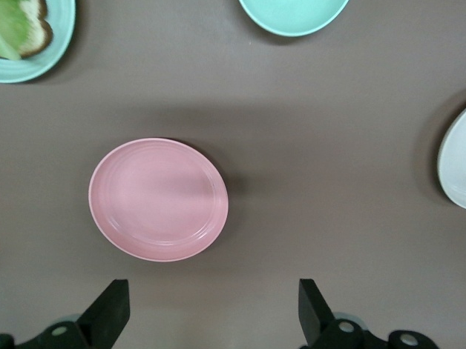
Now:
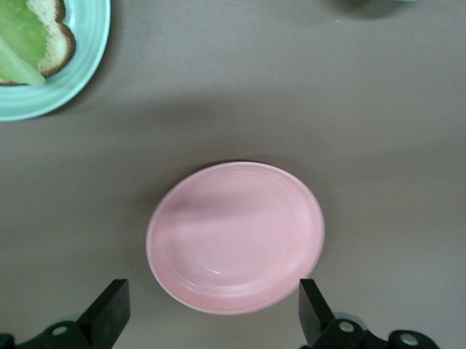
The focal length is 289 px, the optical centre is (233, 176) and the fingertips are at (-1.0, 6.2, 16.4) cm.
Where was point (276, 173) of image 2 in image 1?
[195, 154]
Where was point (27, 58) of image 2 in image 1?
[11, 41]
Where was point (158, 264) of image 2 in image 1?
[97, 213]
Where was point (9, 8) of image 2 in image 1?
[5, 7]
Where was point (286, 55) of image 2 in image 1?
[210, 64]
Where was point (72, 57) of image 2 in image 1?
[49, 44]
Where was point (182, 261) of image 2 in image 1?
[118, 215]
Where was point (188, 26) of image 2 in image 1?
[135, 33]
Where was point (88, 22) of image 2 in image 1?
[62, 21]
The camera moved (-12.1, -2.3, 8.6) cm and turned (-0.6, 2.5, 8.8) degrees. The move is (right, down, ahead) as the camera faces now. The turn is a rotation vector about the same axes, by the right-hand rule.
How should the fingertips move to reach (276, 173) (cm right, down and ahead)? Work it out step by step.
Match in image 1: (195, 154)
Lens distortion: small
Corrected for the turn = (195, 154) rotated by (0.6, -2.5, -8.8) degrees = (179, 158)
Disparity in x = 179 - 276 = -97 px
Pixels from centre = 179 - 233 = -54 px
Depth = (focal length * move right - pixels from centre * move ahead) / disparity = (289 * (-12.1) - (-54) * 8.6) / (-97) = (-3496.9 - (-464.4)) / (-97) = -3032.5 / (-97) = 31.3 cm
Right of the camera = (x - centre x) * depth / focal length = (276 - 233) * 31.3 / 289 = 4.7 cm
Down from the camera = (y - centre y) * depth / focal length = (173 - 176) * 31.3 / 289 = -0.3 cm
Offset = (right, down, depth) - fingertips = (4.7, -0.3, 31.3) - (-1.0, 6.2, 16.4) = (5.7, -6.5, 14.9) cm
Between the fingers? no
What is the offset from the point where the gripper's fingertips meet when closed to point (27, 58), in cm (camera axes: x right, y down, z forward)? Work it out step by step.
Match in image 1: (11, 41)
Lens distortion: small
Corrected for the turn = (11, 41) rotated by (0.6, -2.5, -8.8) degrees = (-30, 70)
Disparity in x = -30 - 27 = -57 px
Pixels from centre = -30 - 233 = -263 px
Depth = (focal length * move right - pixels from centre * move ahead) / disparity = (289 * (-12.1) - (-263) * 8.6) / (-57) = (-3496.9 - (-2261.8)) / (-57) = -1235.1 / (-57) = 21.7 cm
Right of the camera: about -15.6 cm
Down from the camera: about -9.0 cm
Offset = (right, down, depth) - fingertips = (-15.6, -9.0, 21.7) - (-1.0, 6.2, 16.4) = (-14.6, -15.2, 5.3) cm
Between the fingers? no
